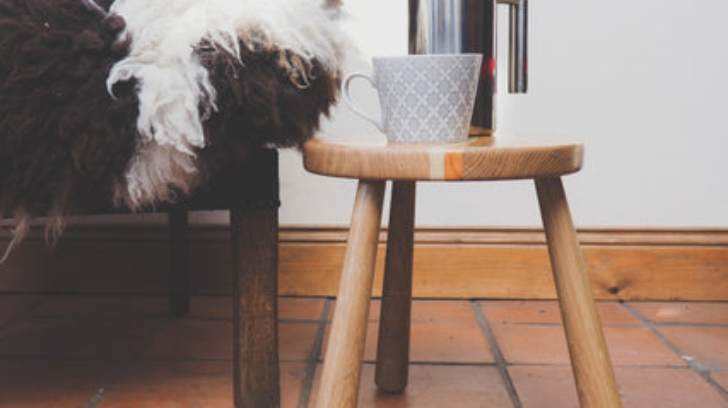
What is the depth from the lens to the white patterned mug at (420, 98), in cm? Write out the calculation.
Edges: (341, 93), (477, 93)
Actual size parallel to the image plane ~ 13.3 cm
Apparent size = 477 - 341 = 136 px
Focal length ~ 810 px
Depth = focal length * actual size / apparent size = 810 * 13.3 / 136 = 79.2 cm
